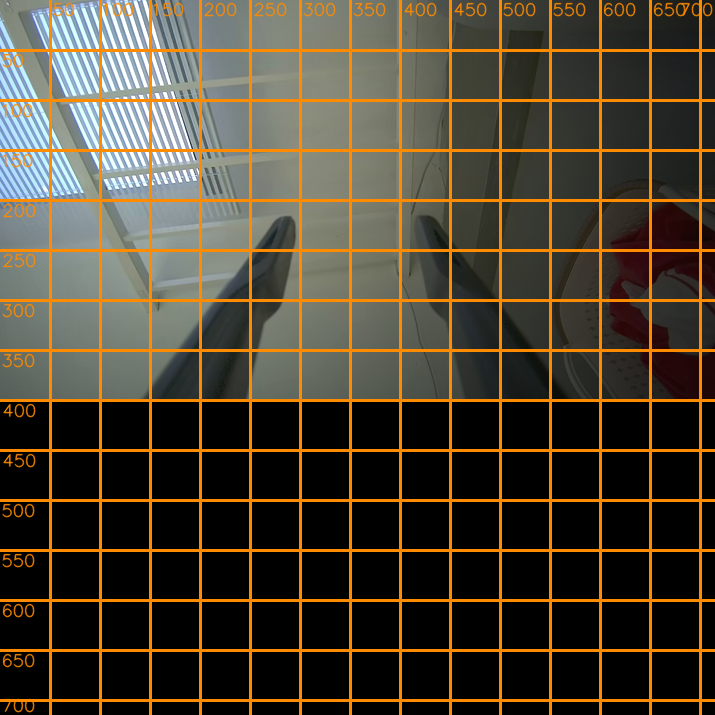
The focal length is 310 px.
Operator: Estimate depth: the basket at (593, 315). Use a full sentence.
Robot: The depth of the basket at (593, 315) is 44.9 centimeters.
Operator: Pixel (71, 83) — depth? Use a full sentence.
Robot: As far as I can tell, pixel (71, 83) is 70.8 centimeters from the camera.
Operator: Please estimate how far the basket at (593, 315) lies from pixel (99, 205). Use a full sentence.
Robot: The actual distance between the basket at (593, 315) and pixel (99, 205) is close to 113.6 centimeters.
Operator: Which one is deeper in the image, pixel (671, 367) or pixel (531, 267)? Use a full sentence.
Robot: Measured from the camera, the farther of pixel (531, 267) and pixel (671, 367) is pixel (531, 267).
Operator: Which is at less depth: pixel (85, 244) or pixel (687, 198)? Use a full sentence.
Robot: Looking at pixel (85, 244) and pixel (687, 198), what sits nearer the lens is pixel (687, 198).
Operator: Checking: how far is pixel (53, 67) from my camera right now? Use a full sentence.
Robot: Looking through the camera, pixel (53, 67) is about 67.1 centimeters away.
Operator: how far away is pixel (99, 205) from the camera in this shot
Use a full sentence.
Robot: Seen from the camera, pixel (99, 205) lies at a depth of 80.8 centimeters.
